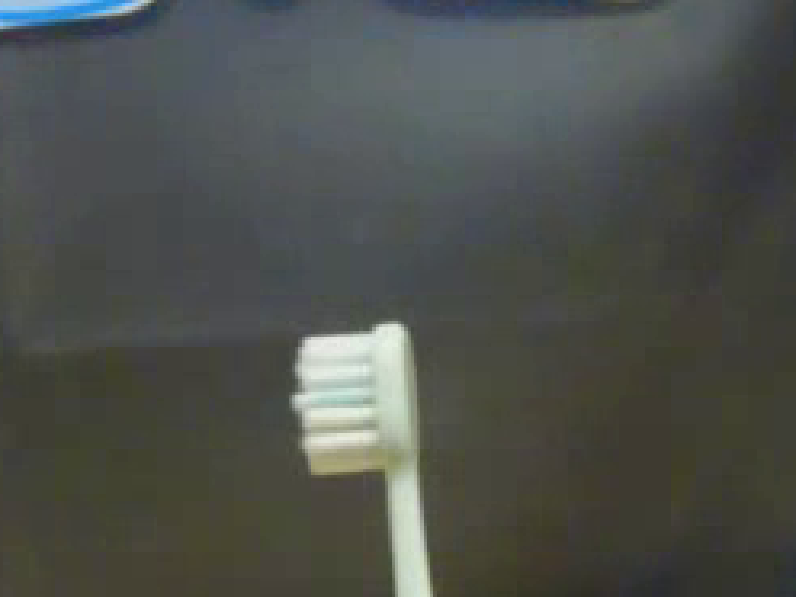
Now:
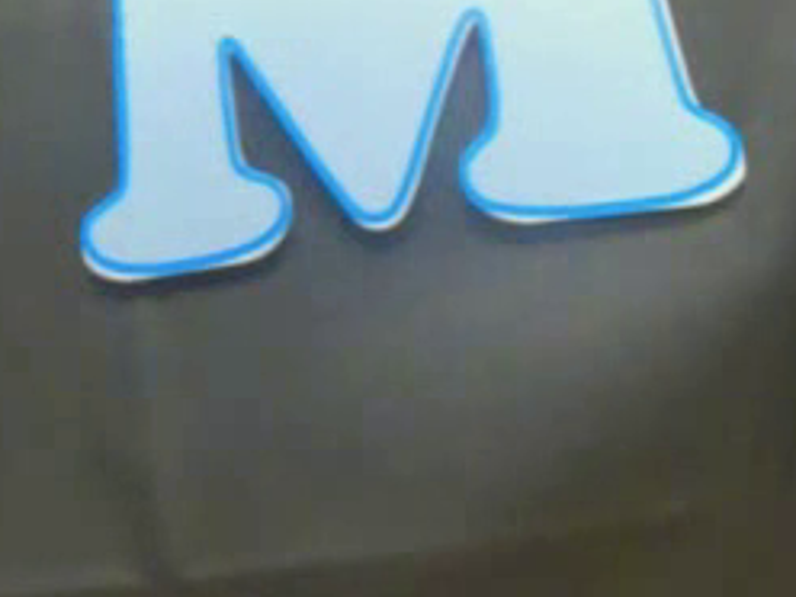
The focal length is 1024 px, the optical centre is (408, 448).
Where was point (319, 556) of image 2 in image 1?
[172, 343]
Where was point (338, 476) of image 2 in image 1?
[200, 256]
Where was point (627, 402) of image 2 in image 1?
[524, 202]
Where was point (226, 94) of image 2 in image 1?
out of view
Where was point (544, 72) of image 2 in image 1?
out of view
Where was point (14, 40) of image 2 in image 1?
out of view
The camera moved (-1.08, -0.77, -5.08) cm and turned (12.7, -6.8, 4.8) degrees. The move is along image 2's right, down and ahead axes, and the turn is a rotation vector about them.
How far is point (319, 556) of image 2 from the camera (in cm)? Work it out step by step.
Same point in image 1: (172, 343)
Lens distortion: too large to triangulate
Depth by eye ~ 65.6 cm
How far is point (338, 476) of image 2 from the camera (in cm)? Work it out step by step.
Same point in image 1: (200, 256)
Lens distortion: too large to triangulate
Depth by eye ~ 65.0 cm
